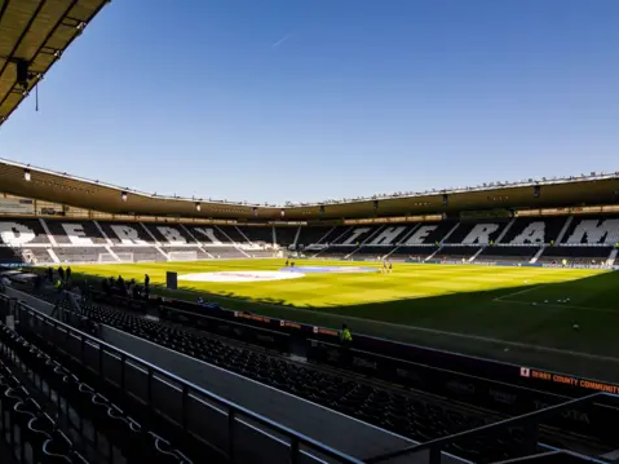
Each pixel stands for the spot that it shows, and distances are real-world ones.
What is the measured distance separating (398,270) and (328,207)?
81.5 ft

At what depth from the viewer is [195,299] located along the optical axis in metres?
22.8

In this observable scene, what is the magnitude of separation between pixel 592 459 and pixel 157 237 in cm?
6883

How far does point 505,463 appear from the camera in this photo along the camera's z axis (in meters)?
3.06

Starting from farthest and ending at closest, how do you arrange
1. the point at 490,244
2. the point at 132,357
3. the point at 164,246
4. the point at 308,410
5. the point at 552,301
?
the point at 164,246 > the point at 490,244 > the point at 552,301 > the point at 308,410 > the point at 132,357

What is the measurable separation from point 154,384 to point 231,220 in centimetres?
7450

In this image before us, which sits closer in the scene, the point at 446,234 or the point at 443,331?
the point at 443,331

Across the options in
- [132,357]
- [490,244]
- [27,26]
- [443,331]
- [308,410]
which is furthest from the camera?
[490,244]

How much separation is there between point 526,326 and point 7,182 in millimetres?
47969

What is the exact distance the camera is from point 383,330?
1550cm

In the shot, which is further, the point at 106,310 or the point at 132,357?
the point at 106,310

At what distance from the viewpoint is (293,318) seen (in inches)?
699

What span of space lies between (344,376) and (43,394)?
711cm

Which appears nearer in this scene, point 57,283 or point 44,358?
point 44,358

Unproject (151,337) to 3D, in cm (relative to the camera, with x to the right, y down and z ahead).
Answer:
(-418, 282, 1132)

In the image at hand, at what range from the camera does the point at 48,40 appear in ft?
37.7

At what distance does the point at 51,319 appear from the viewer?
837 centimetres

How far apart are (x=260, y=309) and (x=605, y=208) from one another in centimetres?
5087

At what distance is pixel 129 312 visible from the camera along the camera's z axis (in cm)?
2003

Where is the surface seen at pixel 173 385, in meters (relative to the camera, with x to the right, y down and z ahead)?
(-1.88, 2.14, 5.91)

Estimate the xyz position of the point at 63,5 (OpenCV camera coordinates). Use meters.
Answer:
(-5.59, -5.15, 9.78)

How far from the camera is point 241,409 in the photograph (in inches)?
155

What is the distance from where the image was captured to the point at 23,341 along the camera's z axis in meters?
7.50
